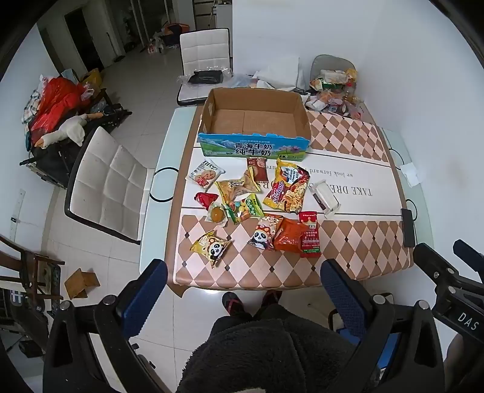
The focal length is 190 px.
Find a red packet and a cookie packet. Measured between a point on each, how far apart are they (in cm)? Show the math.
Red packet: at (309, 234), depth ≈ 49.6 cm
Cookie packet: at (204, 175), depth ≈ 56.8 cm
Gap across the image ≈ 35.5 cm
Depth gap = 56.8 - 49.6 = 7.2 cm
Distance = √(gap across the image² + depth gap²) = √(35.5² + 7.2²) = 36.2 cm
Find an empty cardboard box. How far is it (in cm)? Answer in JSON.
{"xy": [298, 116], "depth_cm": 62.3}
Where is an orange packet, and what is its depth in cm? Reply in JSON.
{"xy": [289, 234], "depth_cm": 48.9}
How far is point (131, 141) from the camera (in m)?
1.539
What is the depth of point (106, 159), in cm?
60.0
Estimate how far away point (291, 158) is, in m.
0.595
